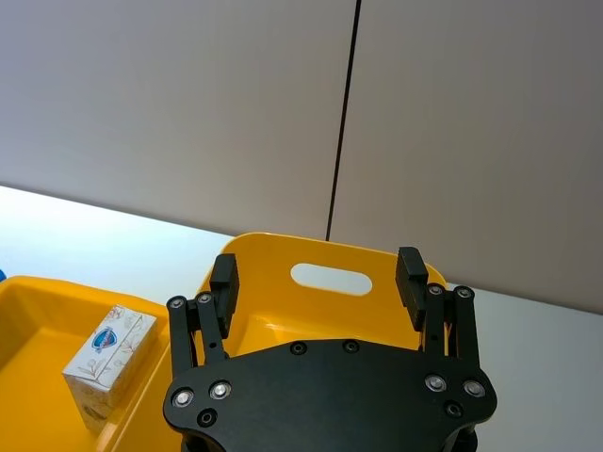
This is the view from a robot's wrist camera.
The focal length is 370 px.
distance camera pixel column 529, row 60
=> Roughly 0.296 m from the viewpoint.
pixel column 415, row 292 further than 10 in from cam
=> no
